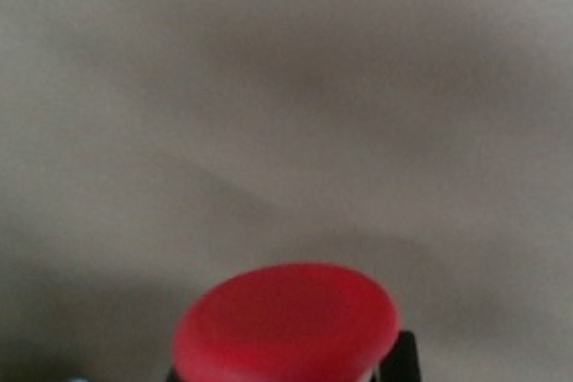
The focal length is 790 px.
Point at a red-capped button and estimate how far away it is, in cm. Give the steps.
Pixel: (283, 340)
Opposite edges: (173, 340), (395, 340)
Span in pixels = 395 - 173 = 222 px
Physical span ≈ 3.7 cm
Depth = focal length * physical span / span in pixels = 790 * 3.7 / 222 = 13.2 cm
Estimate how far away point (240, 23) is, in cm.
17.9
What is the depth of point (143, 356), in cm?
20.4
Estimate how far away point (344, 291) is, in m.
0.141
